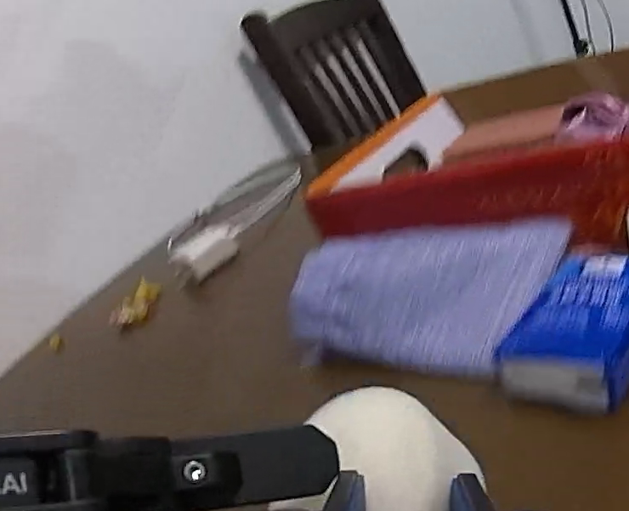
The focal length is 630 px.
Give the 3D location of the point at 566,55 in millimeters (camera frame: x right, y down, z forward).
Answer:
(787, -670, 1863)

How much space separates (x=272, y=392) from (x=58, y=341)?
396 millimetres

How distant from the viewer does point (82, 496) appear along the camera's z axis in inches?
4.44

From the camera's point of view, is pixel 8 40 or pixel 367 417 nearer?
pixel 367 417

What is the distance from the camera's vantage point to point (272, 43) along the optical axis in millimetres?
958

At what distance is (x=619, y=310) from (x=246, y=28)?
2.790ft

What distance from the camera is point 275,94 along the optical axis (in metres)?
1.06

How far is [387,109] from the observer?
1198 mm

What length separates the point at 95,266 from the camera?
2.586 feet

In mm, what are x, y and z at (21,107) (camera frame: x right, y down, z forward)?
(-371, -193, 723)

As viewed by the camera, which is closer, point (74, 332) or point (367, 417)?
point (367, 417)

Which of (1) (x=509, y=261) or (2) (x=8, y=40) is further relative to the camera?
(2) (x=8, y=40)

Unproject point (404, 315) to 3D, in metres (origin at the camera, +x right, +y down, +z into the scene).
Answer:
(0.044, 0.030, 0.309)

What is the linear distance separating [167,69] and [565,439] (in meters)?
0.83

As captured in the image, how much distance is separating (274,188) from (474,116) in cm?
34.0

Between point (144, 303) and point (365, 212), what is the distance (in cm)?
29.8

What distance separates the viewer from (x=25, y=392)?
0.57 m

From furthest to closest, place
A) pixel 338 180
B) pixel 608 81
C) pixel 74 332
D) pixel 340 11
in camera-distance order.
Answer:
1. pixel 340 11
2. pixel 74 332
3. pixel 608 81
4. pixel 338 180

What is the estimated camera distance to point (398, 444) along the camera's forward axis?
0.479ft

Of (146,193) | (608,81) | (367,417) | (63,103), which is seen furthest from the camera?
(146,193)

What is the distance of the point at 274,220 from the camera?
66.7 centimetres

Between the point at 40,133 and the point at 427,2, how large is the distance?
3.505 feet

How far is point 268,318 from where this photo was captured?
44.3cm
